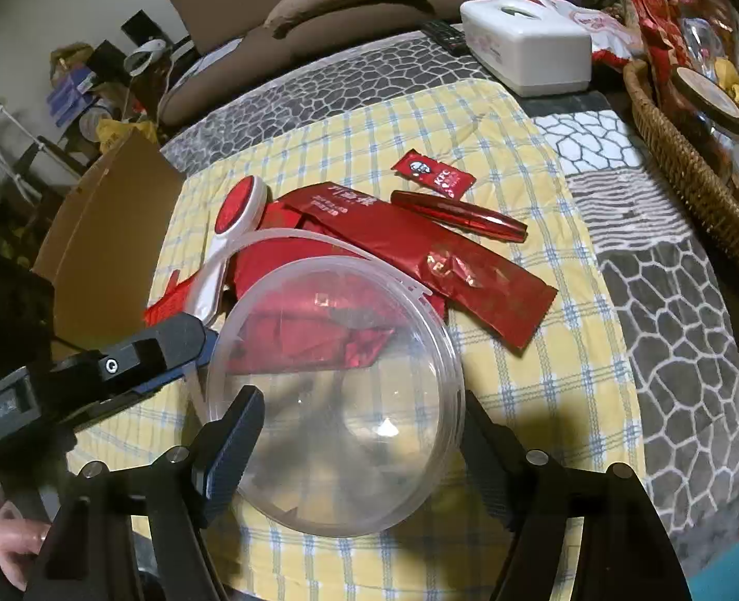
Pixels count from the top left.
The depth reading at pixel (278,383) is 122 millimeters.
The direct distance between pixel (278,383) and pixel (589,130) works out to 375 millimeters.
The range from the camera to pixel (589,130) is 251 millimeters.
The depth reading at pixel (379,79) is 397 millimeters.
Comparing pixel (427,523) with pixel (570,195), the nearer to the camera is pixel (427,523).
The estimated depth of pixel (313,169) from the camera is 343 millimeters.
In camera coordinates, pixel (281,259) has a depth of 249 millimeters.
